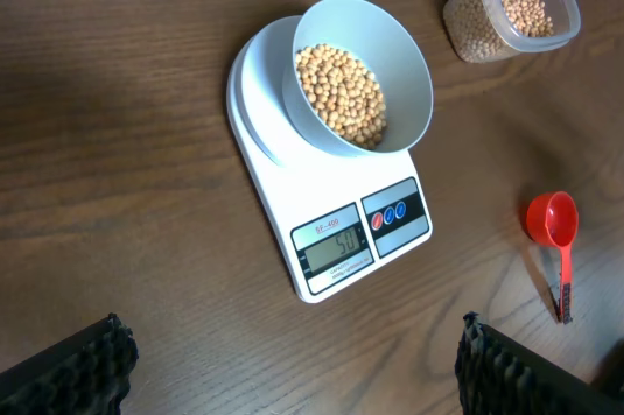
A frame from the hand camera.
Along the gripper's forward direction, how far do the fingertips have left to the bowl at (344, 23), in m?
0.259 m
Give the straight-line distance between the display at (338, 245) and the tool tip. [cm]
21.9 cm
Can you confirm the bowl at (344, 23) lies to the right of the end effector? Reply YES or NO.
YES
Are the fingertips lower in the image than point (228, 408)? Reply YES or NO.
NO
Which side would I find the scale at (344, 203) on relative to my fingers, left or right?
Right
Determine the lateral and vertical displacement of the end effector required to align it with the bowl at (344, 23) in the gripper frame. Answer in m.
0.036 m to the right; 0.073 m up
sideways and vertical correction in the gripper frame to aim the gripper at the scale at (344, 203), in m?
0.038 m to the right; 0.063 m down
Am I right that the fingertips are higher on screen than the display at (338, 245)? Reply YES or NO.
NO
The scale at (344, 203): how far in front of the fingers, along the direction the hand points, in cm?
21.7 cm
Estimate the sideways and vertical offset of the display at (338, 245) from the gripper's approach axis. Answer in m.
0.033 m to the right; 0.091 m down
